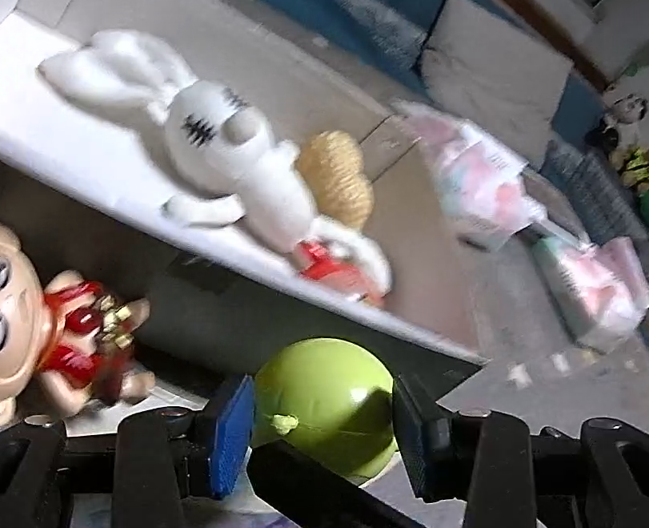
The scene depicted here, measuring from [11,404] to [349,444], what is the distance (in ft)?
0.336

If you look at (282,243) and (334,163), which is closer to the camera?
(282,243)

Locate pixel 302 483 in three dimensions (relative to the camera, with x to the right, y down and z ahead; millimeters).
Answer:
(-6, 58, 149)

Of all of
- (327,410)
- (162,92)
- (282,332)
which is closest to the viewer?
(327,410)

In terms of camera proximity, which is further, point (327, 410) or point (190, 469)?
point (327, 410)

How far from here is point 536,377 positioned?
44.7 cm

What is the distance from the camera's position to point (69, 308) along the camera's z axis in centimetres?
17.9

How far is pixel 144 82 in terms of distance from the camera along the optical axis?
298 mm

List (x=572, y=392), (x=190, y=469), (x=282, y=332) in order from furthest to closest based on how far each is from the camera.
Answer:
(x=572, y=392) > (x=282, y=332) > (x=190, y=469)

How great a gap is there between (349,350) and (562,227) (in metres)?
0.508

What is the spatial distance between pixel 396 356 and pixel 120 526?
0.194 m

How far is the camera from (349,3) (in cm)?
183.3

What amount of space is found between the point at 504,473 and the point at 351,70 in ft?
1.879

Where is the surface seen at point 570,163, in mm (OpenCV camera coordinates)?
(1053, -426, 2368)

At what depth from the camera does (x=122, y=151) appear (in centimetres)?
29.7

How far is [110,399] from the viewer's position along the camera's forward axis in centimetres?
18.7

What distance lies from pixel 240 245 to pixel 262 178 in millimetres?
37

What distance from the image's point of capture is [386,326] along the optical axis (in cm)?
23.6

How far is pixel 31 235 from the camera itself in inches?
7.38

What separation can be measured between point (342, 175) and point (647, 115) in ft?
8.444

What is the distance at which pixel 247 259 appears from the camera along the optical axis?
0.679ft

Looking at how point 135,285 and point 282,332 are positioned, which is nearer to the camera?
point 135,285

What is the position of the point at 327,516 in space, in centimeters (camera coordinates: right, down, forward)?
(0.1, 6.4, 14.1)
